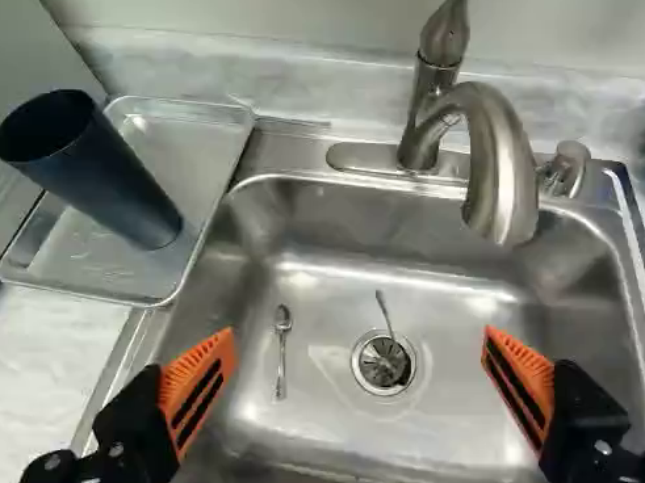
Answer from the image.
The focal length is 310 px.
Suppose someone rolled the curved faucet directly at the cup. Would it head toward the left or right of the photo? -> Left.
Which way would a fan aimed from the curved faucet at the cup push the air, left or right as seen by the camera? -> Left.
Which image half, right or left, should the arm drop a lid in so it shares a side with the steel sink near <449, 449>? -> Right.
